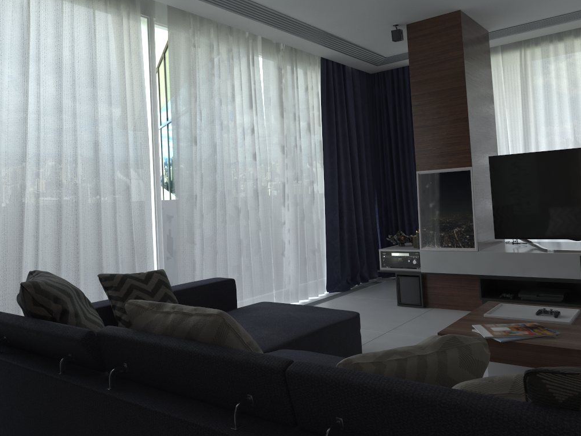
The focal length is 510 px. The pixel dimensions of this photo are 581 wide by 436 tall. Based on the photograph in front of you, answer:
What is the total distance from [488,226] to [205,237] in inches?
97.2

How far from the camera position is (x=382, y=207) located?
6311mm

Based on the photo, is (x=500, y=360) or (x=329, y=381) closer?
(x=329, y=381)

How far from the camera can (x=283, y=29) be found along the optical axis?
4.45 m

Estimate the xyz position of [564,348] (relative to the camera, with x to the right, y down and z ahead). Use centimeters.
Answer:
(112, 53, 214)

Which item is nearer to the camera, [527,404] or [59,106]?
[527,404]

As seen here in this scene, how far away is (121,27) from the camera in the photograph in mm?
3521

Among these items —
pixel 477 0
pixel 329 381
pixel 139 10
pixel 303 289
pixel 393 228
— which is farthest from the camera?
pixel 393 228

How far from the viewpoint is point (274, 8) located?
13.0 feet

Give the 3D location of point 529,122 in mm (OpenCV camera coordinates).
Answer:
(2535, -1008, 5314)

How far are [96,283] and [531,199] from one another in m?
3.35

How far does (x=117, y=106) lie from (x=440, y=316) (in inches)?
118

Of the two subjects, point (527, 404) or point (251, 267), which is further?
point (251, 267)

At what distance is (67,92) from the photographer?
10.7ft

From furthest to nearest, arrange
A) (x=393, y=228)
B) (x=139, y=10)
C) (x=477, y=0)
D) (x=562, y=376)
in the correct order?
(x=393, y=228) > (x=477, y=0) > (x=139, y=10) > (x=562, y=376)

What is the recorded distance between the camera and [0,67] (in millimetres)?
2918

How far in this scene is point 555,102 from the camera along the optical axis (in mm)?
5173

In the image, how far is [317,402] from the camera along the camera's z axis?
123 centimetres

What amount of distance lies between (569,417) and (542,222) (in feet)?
11.6

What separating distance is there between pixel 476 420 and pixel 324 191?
4519 mm

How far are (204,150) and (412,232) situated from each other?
120 inches

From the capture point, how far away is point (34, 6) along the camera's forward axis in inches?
121

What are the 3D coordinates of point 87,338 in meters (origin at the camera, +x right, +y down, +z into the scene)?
(-0.69, 0.40, 1.76)
